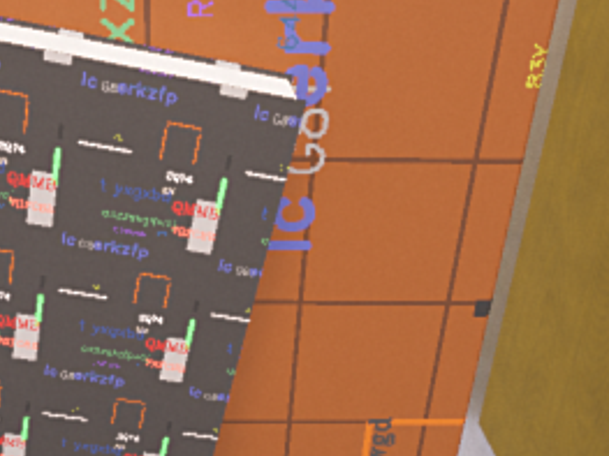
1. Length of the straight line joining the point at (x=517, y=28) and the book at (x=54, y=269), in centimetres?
I get 17.2 cm.
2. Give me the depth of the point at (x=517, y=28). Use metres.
The depth is 0.280 m.
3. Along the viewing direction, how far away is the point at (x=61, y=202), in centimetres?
Depth: 24.5 cm.
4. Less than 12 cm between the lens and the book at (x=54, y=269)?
No
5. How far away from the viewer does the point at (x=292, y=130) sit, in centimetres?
The point at (x=292, y=130) sits about 24.7 cm away.
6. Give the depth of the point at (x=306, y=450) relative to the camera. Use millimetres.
Roughly 341 mm from the viewpoint.
